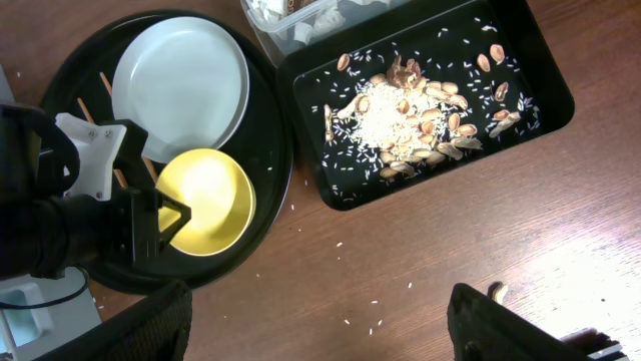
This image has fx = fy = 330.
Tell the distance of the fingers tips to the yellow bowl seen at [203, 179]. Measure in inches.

Estimated at 12.9 in.

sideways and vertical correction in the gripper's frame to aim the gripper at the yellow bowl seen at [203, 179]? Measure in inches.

You'd move 5.5 in left and 3.6 in down.

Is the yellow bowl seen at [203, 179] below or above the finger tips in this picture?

In the picture, the yellow bowl seen at [203, 179] is above the finger tips.

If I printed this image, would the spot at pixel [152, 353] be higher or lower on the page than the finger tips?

In the image, the spot at pixel [152, 353] appears lower than the finger tips.

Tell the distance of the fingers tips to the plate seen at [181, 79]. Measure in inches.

Estimated at 16.1 in.

